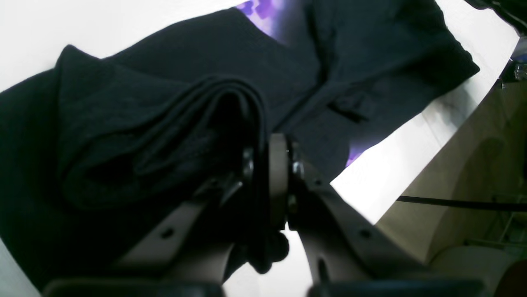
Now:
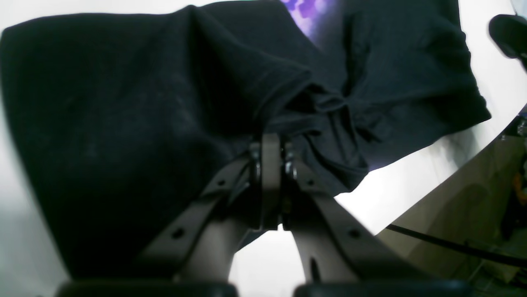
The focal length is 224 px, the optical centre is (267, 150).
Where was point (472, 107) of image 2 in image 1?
[457, 64]
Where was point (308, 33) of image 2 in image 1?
[270, 32]
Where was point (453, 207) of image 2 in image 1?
[472, 166]
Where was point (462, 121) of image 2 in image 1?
[450, 81]
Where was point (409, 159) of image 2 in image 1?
[403, 131]
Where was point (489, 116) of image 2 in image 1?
[477, 69]
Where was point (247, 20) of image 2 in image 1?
[207, 34]
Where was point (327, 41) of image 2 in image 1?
[291, 35]
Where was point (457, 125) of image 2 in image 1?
[445, 85]
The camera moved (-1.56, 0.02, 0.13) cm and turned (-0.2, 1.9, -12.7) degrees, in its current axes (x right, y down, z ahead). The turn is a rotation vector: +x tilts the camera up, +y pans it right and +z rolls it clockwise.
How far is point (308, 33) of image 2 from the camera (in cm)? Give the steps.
Match in image 1: (270, 32)
Lens distortion: small
Without the rotation = (270, 32) rotated by (0.2, -1.9, 12.7) degrees = (289, 34)
Parallax in x = 289 - 308 = -19 px
Pixels from centre = 289 - 267 = 22 px
Depth = (focal length × move right - pixels from centre × move ahead) / parallax = (224 × (-1.56) - 22 × 0.13) / (-19) = (-349.44 - 2.86) / (-19) = -352.3 / (-19) = 18.5 cm
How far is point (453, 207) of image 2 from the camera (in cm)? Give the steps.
Match in image 1: (472, 166)
Lens distortion: small
Without the rotation = (472, 166) rotated by (0.2, -1.9, 12.7) degrees = (451, 207)
Parallax in x = 451 - 453 = -2 px, too small to triangulate
Estimated depth ≈ 159.5 cm
